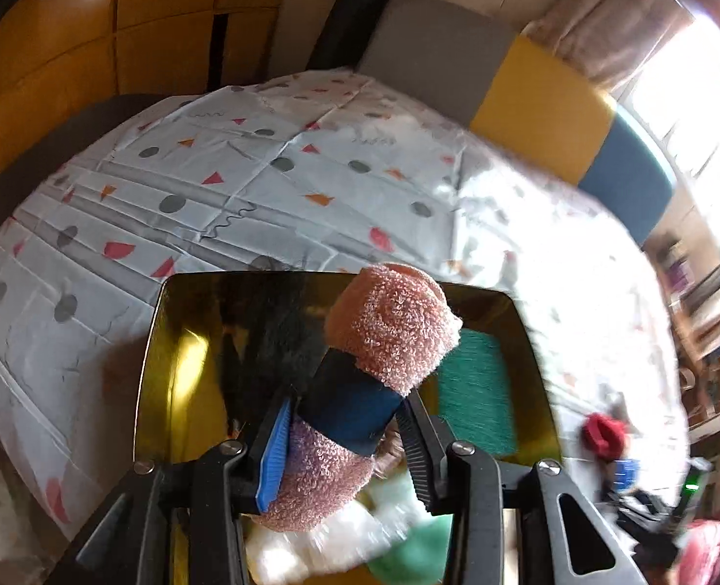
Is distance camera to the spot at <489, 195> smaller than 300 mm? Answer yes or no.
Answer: no
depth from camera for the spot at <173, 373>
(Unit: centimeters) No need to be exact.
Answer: 17 cm from the camera.
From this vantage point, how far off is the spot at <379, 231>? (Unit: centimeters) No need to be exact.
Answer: Approximately 30 cm.
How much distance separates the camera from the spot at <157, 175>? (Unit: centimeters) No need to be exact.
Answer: 28 cm from the camera.
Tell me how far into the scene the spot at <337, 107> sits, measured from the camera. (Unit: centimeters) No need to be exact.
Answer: Its depth is about 47 cm.
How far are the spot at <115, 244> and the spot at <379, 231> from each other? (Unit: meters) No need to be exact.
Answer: roughly 0.27 m
